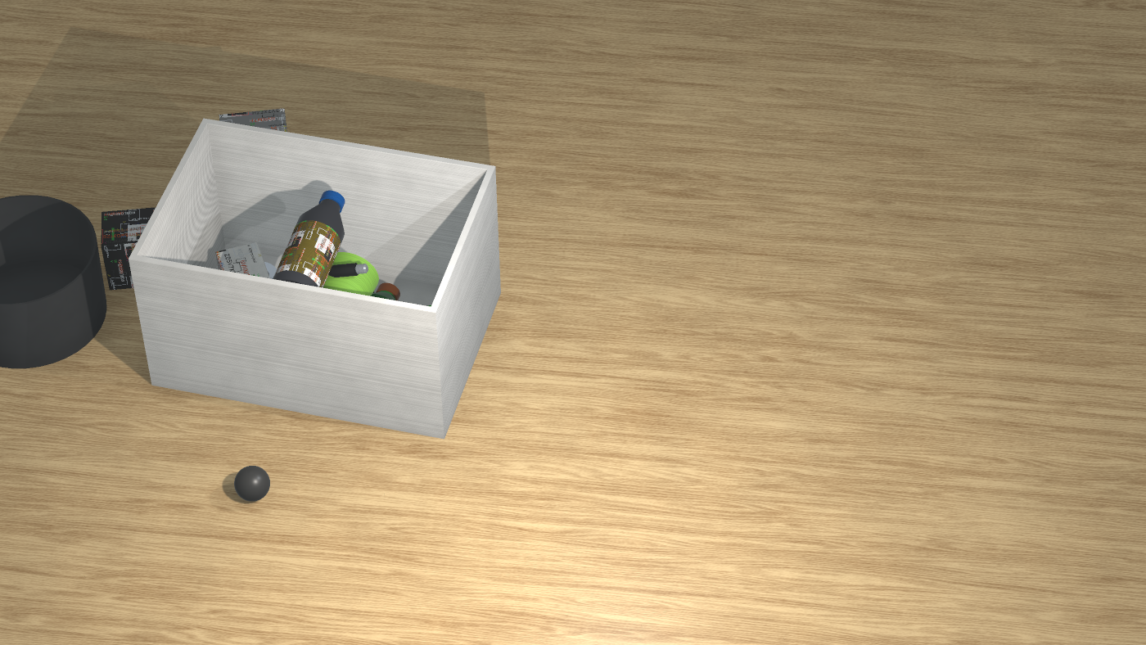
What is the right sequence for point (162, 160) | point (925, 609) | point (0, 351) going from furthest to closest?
point (162, 160)
point (0, 351)
point (925, 609)

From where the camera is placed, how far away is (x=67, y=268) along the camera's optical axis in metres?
3.407

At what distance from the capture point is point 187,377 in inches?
127.49

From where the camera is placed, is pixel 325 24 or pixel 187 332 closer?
pixel 187 332

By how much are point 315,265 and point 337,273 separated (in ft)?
0.175

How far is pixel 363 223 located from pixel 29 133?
56.6 cm

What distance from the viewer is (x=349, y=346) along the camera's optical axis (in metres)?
3.121

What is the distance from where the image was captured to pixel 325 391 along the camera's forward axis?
319.0 cm

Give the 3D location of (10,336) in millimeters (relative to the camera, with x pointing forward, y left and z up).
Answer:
(3245, 697, -18)

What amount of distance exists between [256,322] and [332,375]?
114mm

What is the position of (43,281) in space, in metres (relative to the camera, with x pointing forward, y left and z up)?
(3.391, 0.685, 0.052)

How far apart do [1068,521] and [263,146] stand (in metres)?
1.091

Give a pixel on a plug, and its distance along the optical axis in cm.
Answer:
(348, 269), 318.4 cm

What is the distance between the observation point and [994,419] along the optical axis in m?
3.210

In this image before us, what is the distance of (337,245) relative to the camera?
125.56 inches

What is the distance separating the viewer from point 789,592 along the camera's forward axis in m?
3.025

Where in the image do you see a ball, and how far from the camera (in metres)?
(252,483), 3.101 metres

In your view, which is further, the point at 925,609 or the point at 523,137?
the point at 523,137

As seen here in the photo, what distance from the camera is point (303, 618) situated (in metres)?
3.006
